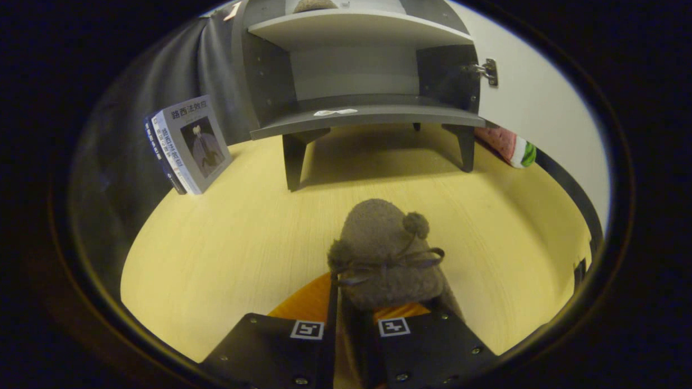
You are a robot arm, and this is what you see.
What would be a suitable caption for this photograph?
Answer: Gripper holding a knitted item before an open cabinet
Which of these two is further from the camera: pixel (461, 301), pixel (488, 123)?
Answer: It would be pixel (488, 123).
Would you say the open shoe cabinet at (364, 114) sits under 0.09 m away from the camera?
Answer: no
From the camera, how far is the pale wood counter at (219, 257)?
Answer: The camera is 0.200 m from the pale wood counter at (219, 257).
Distance of pixel (297, 240) from the lens?
Answer: It's roughly 0.226 m from the lens.
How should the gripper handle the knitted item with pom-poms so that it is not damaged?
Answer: Grip it gently, without snagging the yarn
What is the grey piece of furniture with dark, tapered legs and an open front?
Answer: A small cabinet
